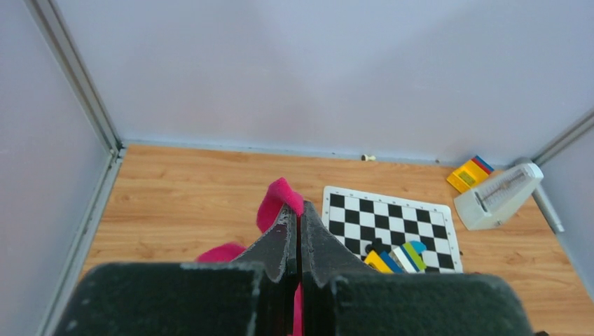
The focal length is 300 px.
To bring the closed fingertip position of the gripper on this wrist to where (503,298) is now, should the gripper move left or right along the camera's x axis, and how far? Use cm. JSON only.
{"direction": "right", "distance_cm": 2.4}

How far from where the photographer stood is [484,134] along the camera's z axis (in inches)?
31.92

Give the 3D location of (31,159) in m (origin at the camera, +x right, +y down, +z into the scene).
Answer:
(-0.445, -0.018, 0.492)

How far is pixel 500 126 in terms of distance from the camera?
790 millimetres

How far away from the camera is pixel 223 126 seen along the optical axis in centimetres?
73.8

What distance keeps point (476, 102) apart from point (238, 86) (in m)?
0.56

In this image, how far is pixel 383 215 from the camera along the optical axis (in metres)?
0.74

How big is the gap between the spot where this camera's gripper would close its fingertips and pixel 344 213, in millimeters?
589

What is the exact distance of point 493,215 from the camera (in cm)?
71.6

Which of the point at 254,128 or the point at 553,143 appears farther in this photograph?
the point at 553,143

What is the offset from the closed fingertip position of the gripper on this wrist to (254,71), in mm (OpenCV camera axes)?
(-96, -220, 468)

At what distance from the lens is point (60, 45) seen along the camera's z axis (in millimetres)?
527

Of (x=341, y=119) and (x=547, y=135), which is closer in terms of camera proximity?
(x=341, y=119)

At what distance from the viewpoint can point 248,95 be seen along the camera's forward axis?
0.67 meters

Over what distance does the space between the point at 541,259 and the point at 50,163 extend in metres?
1.09

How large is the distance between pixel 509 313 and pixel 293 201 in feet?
0.35

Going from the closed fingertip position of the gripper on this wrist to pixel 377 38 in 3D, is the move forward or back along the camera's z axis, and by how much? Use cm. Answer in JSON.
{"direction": "forward", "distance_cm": 42.5}

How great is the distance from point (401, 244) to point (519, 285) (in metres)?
0.29

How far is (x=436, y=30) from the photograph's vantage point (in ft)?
1.86

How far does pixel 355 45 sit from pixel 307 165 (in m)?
0.32

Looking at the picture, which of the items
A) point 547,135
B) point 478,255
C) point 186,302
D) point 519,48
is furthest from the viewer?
point 547,135

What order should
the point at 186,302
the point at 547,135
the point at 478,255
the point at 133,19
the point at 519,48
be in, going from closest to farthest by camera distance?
1. the point at 186,302
2. the point at 133,19
3. the point at 519,48
4. the point at 478,255
5. the point at 547,135

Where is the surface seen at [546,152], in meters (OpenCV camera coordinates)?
(0.715, -0.052, 0.876)

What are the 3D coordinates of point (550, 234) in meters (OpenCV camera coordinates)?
(0.656, 0.168, 0.792)

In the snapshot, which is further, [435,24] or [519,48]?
[519,48]

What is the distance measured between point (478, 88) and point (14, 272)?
3.094 feet

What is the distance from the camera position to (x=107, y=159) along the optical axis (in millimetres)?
722
